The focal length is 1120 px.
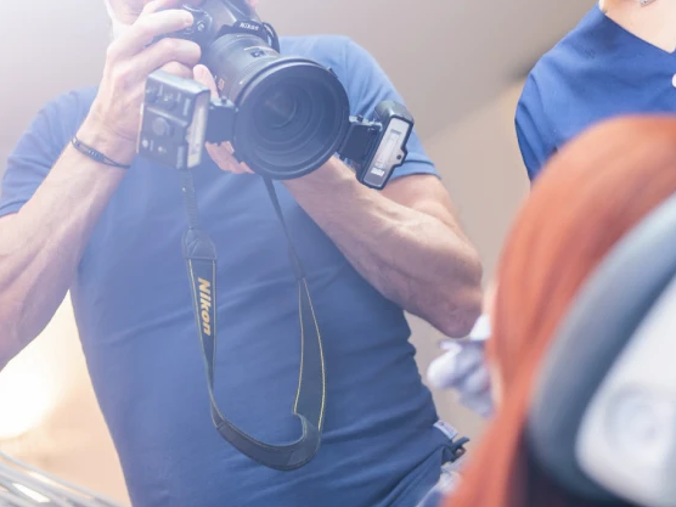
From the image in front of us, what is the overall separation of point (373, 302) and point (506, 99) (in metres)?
4.13

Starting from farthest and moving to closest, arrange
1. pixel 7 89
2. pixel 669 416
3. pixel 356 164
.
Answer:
pixel 7 89 > pixel 356 164 > pixel 669 416

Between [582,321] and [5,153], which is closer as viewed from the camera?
[582,321]

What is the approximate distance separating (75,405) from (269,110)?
15.4 feet

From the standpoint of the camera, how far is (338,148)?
123cm

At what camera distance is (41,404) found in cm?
571

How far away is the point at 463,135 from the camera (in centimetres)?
577

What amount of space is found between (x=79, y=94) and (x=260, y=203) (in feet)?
1.18

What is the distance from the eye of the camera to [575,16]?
16.0 ft

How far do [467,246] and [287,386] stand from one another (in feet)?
0.99

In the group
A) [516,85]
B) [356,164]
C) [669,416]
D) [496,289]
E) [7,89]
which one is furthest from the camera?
[516,85]

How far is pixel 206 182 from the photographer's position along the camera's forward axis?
4.81 feet

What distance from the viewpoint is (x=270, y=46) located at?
1.27 meters

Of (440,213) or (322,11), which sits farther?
(322,11)

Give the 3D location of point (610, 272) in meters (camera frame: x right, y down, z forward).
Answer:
(0.13, 0.01, 0.52)

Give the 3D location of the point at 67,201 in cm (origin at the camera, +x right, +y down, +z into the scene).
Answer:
(-32, -6, 134)

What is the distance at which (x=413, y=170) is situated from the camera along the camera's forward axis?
1.52 meters

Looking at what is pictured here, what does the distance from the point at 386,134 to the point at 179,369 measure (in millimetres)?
387

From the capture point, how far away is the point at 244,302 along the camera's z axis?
1389 mm

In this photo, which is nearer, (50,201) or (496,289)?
(496,289)

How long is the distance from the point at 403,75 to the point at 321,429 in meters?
4.01

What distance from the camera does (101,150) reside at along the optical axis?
131 centimetres

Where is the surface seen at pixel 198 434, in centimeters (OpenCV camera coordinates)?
(-17, 22, 135)
